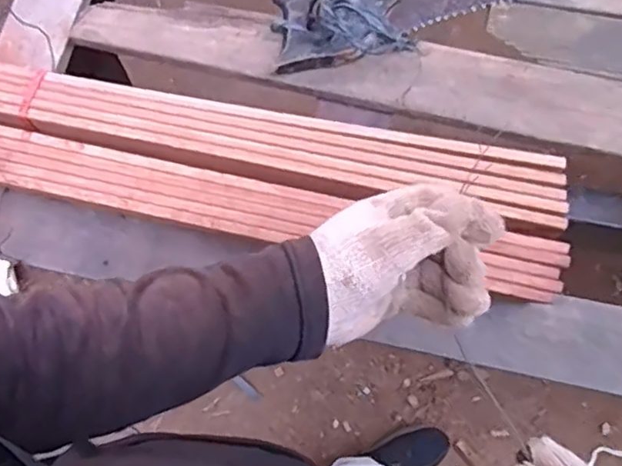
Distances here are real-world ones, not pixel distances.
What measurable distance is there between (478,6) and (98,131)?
1.506 ft

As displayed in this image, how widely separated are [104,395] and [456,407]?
1.12 metres

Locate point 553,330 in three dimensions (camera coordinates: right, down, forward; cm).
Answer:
(25.4, 10.3, 64.9)

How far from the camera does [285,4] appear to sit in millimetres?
713

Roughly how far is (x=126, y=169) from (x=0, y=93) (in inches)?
6.48

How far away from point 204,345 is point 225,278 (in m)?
0.04

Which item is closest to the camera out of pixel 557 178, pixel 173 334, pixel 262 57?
pixel 173 334

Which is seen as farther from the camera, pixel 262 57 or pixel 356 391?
pixel 356 391

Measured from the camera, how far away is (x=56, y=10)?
0.77 metres

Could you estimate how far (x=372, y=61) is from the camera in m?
0.71

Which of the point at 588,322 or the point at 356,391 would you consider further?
the point at 356,391

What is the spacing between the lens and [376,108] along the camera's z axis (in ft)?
2.32

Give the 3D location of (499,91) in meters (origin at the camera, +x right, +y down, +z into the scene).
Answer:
(0.212, -0.161, 0.704)

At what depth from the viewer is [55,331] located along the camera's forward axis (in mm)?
341

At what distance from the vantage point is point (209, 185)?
0.62 meters

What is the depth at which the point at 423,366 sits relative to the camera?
4.449 feet

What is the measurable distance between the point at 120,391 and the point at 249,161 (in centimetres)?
33.5

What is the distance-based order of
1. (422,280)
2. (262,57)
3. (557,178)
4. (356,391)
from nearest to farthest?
(422,280) → (557,178) → (262,57) → (356,391)

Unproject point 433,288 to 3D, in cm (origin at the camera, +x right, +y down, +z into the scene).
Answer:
(8.4, 3.9, 42.3)

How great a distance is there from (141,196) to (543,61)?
18.79 inches

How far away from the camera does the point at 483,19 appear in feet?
2.39

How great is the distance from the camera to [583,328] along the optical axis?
65.4 cm
